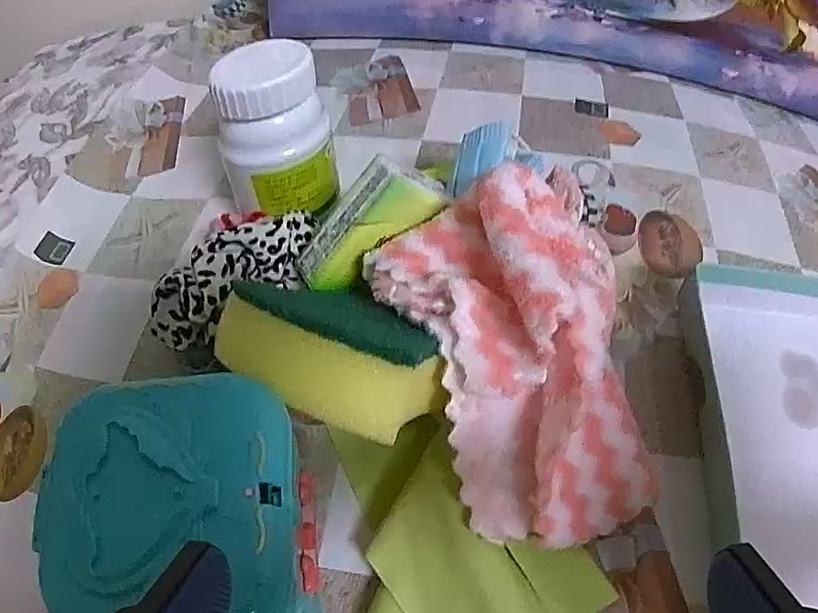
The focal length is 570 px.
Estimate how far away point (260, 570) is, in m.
0.13
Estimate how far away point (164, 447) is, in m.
0.14
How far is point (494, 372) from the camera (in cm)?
18.9
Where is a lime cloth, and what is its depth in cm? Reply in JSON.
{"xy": [465, 611], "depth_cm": 19.3}
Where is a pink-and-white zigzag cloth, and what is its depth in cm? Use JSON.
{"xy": [505, 279], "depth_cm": 19.1}
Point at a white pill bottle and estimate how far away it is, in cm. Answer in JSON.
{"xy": [276, 142], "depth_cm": 23.6}
